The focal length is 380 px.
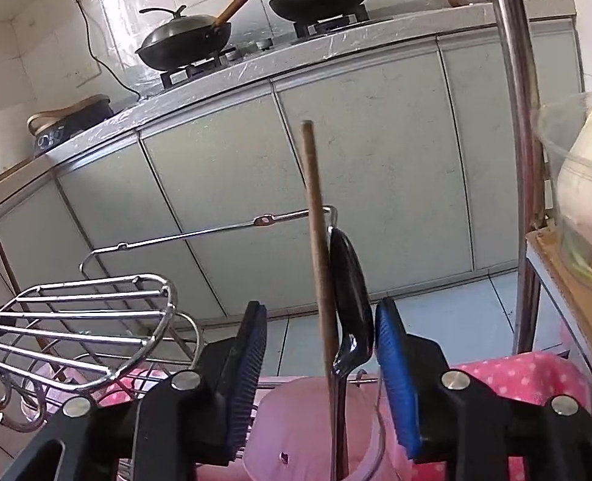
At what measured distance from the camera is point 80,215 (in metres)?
1.092

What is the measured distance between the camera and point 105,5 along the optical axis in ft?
3.992

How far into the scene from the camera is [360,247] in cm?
102.1

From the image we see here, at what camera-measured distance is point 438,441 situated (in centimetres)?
6.6

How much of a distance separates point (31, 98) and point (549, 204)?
6.894ft

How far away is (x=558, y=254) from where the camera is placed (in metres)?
0.348

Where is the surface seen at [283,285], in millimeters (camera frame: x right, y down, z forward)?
(-38, 137, 1129)

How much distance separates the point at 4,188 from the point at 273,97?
31.34 inches

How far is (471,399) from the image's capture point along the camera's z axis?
7.0 cm

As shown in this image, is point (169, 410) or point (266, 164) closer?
point (169, 410)

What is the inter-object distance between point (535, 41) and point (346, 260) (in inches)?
35.17

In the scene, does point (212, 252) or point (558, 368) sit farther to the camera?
point (212, 252)

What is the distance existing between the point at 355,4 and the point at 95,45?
115.6 centimetres

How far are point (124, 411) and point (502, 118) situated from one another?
935mm

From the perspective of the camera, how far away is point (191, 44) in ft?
3.216

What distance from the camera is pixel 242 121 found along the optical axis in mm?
870

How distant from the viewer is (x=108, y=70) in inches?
53.87

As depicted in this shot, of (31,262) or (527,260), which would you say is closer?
(527,260)

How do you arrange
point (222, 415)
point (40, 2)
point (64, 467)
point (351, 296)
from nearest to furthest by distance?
point (64, 467) < point (222, 415) < point (351, 296) < point (40, 2)

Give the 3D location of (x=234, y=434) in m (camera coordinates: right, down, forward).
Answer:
(-0.014, 0.043, 0.075)

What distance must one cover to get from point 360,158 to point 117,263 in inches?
34.14

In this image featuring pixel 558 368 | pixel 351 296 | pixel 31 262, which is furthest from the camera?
pixel 31 262

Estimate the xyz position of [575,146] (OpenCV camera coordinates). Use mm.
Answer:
(267, -86, 277)
